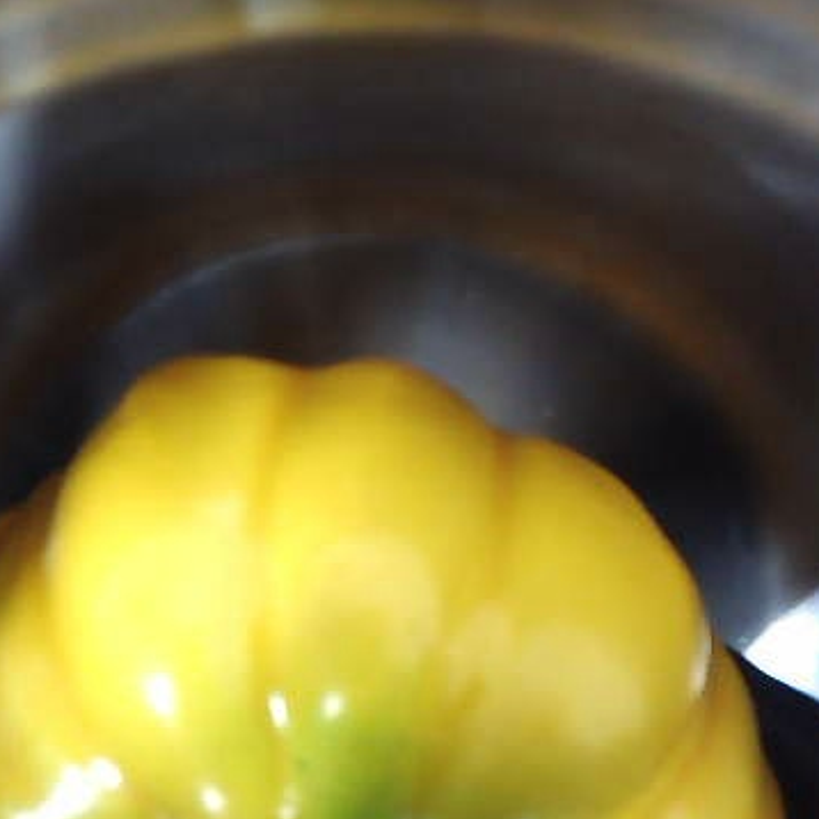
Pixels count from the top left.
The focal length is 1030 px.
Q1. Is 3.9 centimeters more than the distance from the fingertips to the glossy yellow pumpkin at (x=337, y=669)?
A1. nope

